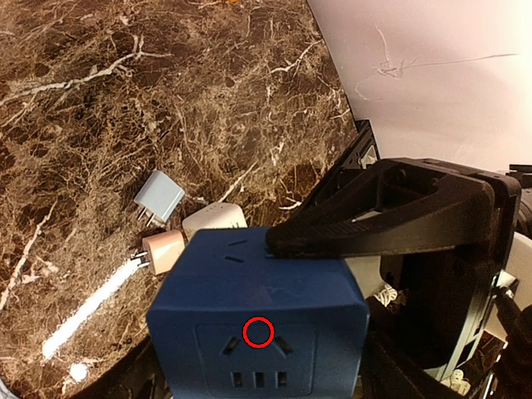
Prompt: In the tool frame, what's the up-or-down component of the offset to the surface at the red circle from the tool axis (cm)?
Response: A correction of 2.9 centimeters up.

